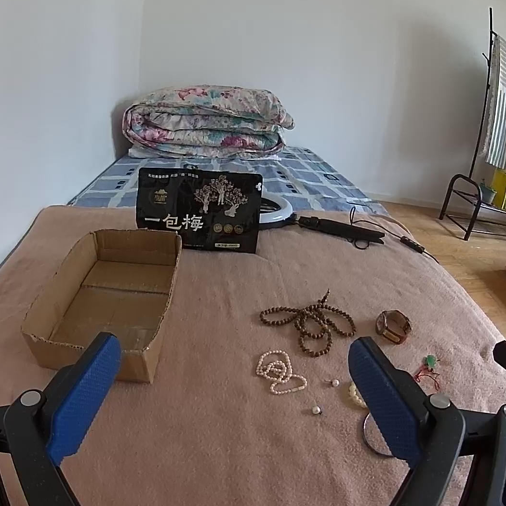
spatial distance the clothes rack @ (x=475, y=199) to the cardboard box @ (x=113, y=282): 87.1 inches
estimated width of the black snack bag @ (x=212, y=208): 5.8 inches
true length of the black snack bag @ (x=212, y=208): 9.2 inches
